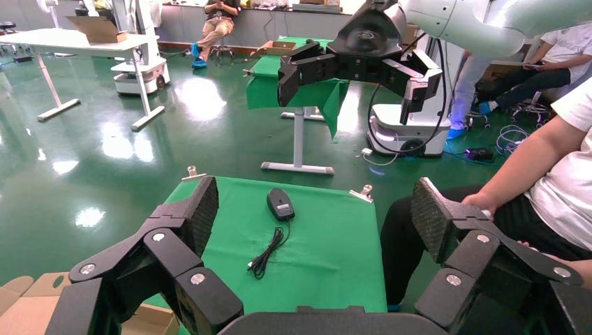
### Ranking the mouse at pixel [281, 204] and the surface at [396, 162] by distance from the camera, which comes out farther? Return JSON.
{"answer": "surface at [396, 162]"}

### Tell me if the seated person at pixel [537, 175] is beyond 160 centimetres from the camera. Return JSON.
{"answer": false}

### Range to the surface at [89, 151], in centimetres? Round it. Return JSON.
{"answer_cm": 224}

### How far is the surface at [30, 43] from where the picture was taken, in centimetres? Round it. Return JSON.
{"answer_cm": 230}

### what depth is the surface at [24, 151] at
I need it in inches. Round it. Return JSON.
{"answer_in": 86}

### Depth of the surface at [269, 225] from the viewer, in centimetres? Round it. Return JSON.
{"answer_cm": 75}

